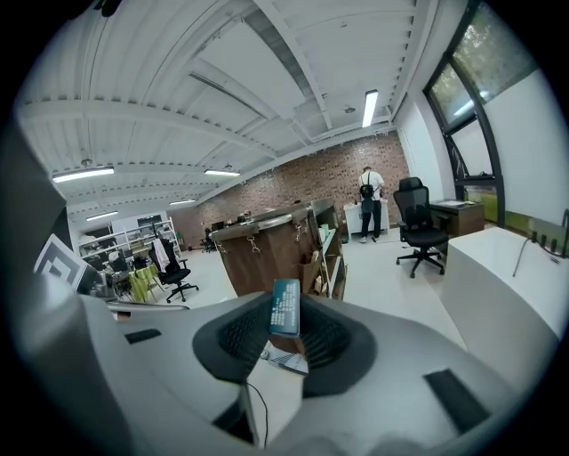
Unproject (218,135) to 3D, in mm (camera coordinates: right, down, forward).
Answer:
(-1291, -1729, 2114)

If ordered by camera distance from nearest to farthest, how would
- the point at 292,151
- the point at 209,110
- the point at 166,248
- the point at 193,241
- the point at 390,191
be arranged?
the point at 209,110
the point at 166,248
the point at 390,191
the point at 292,151
the point at 193,241

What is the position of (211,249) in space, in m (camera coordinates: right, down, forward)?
(-2.939, 0.925, 4.833)

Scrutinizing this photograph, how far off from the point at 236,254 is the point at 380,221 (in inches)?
113.55

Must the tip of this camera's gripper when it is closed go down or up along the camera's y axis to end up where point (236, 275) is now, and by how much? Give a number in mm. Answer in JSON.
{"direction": "down", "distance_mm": 172}

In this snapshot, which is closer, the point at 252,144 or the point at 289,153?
the point at 252,144

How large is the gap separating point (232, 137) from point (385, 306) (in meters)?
3.62

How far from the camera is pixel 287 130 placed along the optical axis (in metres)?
2.82

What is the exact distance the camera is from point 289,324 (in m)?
0.08

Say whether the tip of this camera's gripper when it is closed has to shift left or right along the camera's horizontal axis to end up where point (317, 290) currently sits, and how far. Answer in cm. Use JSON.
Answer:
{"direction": "right", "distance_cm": 15.7}

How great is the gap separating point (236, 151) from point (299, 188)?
2059mm

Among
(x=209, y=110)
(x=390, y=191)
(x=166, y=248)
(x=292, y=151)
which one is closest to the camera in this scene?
(x=209, y=110)

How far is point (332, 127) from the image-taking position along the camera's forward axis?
8.948 ft

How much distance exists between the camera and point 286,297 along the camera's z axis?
0.328 feet

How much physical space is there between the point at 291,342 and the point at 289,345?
0.174ft

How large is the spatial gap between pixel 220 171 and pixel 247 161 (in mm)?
1111

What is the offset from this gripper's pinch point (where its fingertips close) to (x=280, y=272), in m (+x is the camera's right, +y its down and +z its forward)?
(-0.011, 0.101, 0.320)

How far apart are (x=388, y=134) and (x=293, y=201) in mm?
3168

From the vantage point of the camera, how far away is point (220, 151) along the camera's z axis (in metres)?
3.02

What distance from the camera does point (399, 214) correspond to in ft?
8.82

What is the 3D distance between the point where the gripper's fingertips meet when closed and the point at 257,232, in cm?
29.9

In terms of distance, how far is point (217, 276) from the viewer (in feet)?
8.69

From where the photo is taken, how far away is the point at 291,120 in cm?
208.1

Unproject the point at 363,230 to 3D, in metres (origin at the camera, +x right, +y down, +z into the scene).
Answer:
(1.656, 0.084, 2.635)

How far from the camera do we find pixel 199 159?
120.86 inches

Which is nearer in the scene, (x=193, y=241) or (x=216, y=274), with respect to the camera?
(x=216, y=274)
